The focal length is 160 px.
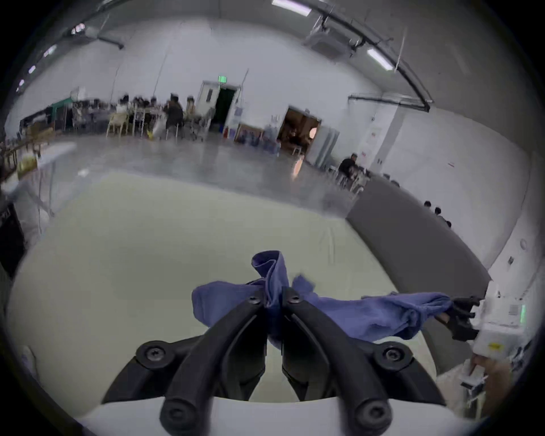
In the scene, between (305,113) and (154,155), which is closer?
(154,155)

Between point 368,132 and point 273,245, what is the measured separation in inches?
340.17

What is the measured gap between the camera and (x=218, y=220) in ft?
2.51

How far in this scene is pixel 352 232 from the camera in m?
1.19

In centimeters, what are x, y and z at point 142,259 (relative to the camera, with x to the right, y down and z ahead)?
(-45.2, 14.1, 42.9)

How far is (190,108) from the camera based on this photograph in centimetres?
374.7

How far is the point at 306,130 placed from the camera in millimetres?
6547

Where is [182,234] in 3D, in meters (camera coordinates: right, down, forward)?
(-0.375, 0.064, 0.605)

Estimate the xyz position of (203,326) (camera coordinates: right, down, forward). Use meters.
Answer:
(-0.188, 0.296, 0.353)

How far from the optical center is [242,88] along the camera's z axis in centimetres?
473.7

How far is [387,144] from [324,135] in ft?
10.50

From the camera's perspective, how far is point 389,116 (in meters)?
5.22

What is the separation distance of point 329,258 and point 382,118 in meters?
8.56

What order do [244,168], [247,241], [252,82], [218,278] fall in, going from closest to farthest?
[218,278]
[247,241]
[244,168]
[252,82]

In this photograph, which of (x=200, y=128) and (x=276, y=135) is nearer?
(x=200, y=128)

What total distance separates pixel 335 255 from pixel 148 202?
104.3 cm

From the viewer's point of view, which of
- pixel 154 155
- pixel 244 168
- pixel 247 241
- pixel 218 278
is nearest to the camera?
pixel 218 278

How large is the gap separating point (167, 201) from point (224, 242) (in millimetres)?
406

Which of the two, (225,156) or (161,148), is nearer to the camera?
(161,148)

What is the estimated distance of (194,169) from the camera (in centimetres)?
237.5

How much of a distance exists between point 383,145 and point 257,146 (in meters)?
5.66

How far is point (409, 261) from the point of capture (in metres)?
0.72

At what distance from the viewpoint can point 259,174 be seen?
3214 millimetres
